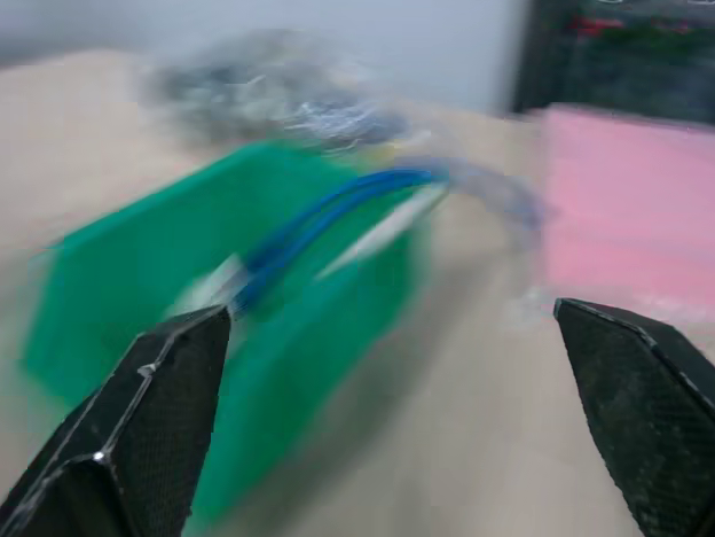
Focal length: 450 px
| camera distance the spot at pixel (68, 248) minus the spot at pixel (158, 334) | 11cm. |
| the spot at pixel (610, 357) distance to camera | 8cm. |
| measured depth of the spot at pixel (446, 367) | 23cm. |
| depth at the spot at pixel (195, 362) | 8cm. |
